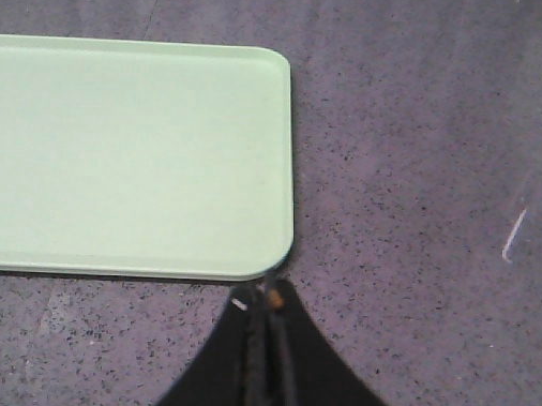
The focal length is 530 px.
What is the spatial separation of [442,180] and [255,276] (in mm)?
164

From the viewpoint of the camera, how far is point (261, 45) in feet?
1.693

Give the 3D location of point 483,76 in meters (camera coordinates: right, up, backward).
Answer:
(0.196, 0.117, -0.492)

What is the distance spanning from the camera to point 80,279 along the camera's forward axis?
31.5cm

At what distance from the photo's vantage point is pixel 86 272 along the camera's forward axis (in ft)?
1.015

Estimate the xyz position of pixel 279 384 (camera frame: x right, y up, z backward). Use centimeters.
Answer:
(0.1, -2.6, -7.8)

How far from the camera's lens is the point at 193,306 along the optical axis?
305mm

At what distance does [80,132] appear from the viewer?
1.334ft

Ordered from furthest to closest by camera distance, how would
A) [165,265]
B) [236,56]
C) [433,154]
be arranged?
[236,56] → [433,154] → [165,265]

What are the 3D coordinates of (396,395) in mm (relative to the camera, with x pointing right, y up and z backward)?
(63, -97, -276)

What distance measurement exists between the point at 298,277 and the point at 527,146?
22.7 cm

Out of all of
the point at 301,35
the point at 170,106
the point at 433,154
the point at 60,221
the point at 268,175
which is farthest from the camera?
the point at 301,35

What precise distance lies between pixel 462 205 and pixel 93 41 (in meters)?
0.353

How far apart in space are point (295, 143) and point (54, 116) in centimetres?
19.5

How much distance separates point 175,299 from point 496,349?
0.180 meters

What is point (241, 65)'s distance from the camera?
0.484 meters

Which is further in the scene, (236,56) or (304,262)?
(236,56)

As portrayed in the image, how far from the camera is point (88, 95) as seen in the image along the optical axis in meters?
0.439

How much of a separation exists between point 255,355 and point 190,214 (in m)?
0.272

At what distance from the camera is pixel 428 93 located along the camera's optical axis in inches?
18.44

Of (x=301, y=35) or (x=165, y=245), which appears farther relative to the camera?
(x=301, y=35)

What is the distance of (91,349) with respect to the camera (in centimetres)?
28.5

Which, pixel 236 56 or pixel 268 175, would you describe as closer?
pixel 268 175
